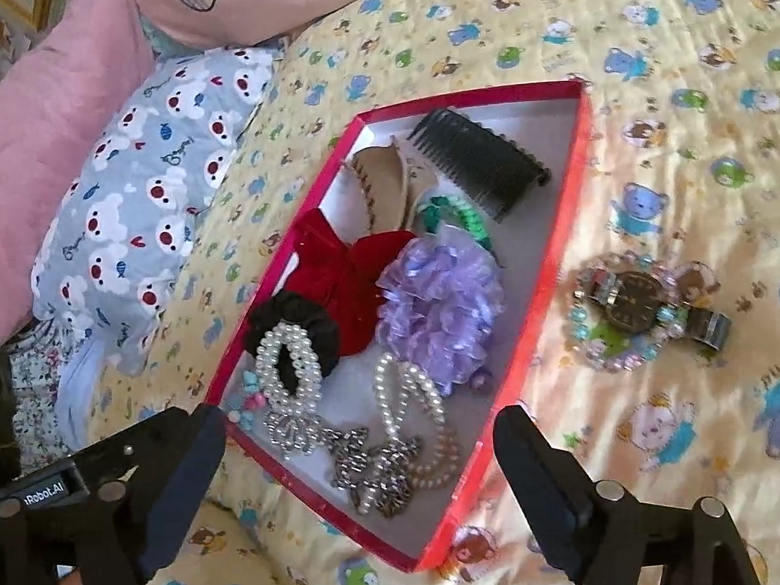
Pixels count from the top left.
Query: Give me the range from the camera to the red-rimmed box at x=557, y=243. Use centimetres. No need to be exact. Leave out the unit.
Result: 18
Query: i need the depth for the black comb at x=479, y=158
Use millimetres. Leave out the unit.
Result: 254
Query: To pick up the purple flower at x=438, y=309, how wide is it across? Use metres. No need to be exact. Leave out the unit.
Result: 0.06
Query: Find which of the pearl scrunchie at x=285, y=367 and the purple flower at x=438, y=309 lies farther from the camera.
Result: pearl scrunchie
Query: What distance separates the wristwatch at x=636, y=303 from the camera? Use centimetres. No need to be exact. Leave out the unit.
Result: 16
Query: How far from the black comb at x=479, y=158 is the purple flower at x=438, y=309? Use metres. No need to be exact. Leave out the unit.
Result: 0.13
